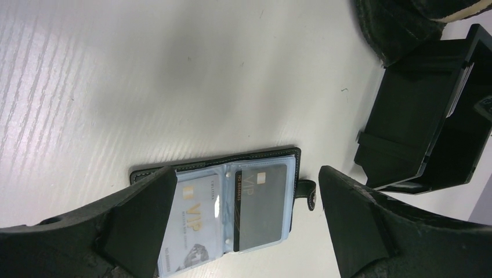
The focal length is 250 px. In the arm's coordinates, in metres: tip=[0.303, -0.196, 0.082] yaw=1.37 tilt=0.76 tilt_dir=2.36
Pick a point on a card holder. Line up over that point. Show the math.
Card holder: at (238, 190)
Spot straight below the gripper: (207, 141)
Gap right in the picture ≈ 0.023 m
Gap up in the picture ≈ -0.047 m
Picture right, in the arm's axes = (cos(yaw), sin(yaw)) = (cos(1.37), sin(1.37)) = (0.199, 0.980)
Picture up, in the arm's axes = (-sin(yaw), cos(yaw)) = (-0.980, 0.199)
Move = gap right × picture right + gap up × picture up = 0.023 × (0.199, 0.980) + (-0.047) × (-0.980, 0.199) = (0.051, 0.013) m
New position = tip + move = (0.303, -0.196) + (0.051, 0.013) = (0.354, -0.183) m
Length of the move = √(0.051² + 0.013²) = 0.053 m
Lined up to begin with (within 0.02 m)? 0.053 ≥ 0.02, so no
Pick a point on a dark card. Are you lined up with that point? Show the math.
Dark card: at (260, 182)
Spot straight below the gripper: (207, 141)
Gap right in the picture ≈ 0.047 m
Gap up in the picture ≈ -0.044 m
Picture right, in the arm's axes = (cos(yaw), sin(yaw)) = (cos(1.37), sin(1.37)) = (0.199, 0.980)
Picture up, in the arm's axes = (-sin(yaw), cos(yaw)) = (-0.980, 0.199)
Move = gap right × picture right + gap up × picture up = 0.047 × (0.199, 0.980) + (-0.044) × (-0.980, 0.199) = (0.052, 0.037) m
New position = tip + move = (0.303, -0.196) + (0.052, 0.037) = (0.355, -0.159) m
Length of the move = √(0.052² + 0.037²) = 0.064 m
Lined up (within 0.02 m)? 0.064 ≥ 0.02, so no
